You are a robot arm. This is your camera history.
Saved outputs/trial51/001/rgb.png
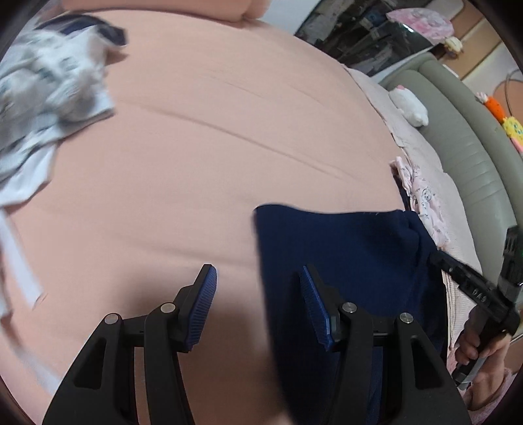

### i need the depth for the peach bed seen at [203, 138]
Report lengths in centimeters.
About 16.4cm.

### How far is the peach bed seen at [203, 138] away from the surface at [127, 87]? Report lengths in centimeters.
roughly 11.9cm

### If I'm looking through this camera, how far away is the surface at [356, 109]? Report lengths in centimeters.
Around 44.8cm.

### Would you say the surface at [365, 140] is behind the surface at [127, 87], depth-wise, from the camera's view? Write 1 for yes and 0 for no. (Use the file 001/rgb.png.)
1

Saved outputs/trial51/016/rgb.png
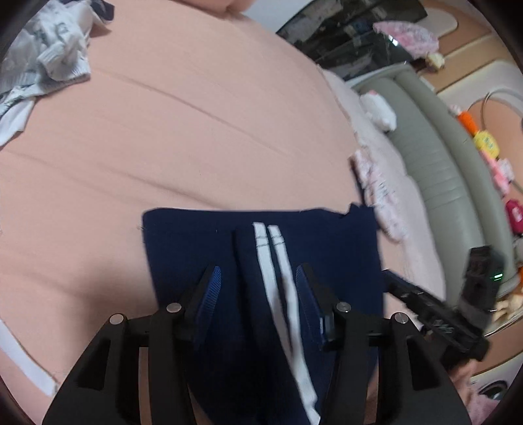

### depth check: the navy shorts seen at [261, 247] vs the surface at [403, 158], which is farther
That's the surface at [403, 158].

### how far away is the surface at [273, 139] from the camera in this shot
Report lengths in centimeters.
About 24.2cm.

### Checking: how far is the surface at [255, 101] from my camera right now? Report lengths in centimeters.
Approximately 25.8cm.

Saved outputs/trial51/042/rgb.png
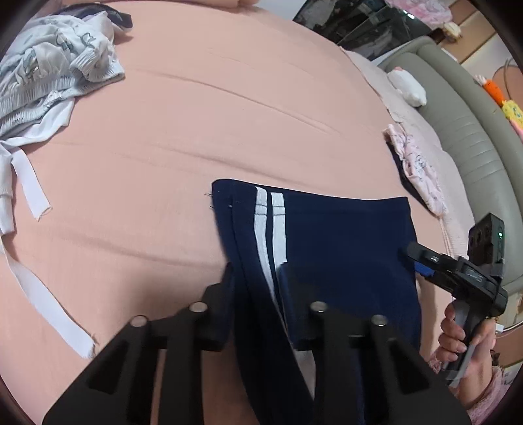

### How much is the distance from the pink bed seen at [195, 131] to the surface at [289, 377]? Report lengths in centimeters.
About 19.3cm, straight-line.

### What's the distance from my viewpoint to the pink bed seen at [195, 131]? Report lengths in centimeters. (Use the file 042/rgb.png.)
The depth is 15.3cm.

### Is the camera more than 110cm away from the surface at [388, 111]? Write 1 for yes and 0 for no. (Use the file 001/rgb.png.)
0

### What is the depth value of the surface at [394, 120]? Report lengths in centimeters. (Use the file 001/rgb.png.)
I'd estimate 60.0cm.

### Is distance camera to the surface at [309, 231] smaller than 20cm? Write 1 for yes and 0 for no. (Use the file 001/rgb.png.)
1

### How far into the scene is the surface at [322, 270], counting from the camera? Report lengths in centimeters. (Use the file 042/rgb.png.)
It's roughly 13.8cm from the lens.

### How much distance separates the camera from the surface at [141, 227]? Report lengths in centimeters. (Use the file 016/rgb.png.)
10.9cm from the camera.

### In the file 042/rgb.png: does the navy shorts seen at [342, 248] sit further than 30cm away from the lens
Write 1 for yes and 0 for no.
0

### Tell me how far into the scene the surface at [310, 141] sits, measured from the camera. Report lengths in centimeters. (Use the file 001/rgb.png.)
That's 23.9cm.

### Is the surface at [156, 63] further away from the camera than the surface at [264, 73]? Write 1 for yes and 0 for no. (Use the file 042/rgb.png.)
0

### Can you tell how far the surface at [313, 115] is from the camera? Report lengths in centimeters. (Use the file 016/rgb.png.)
Approximately 39.0cm.

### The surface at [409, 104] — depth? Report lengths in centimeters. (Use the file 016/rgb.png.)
That's 79.3cm.

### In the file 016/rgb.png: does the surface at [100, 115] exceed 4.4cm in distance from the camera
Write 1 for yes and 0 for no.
1

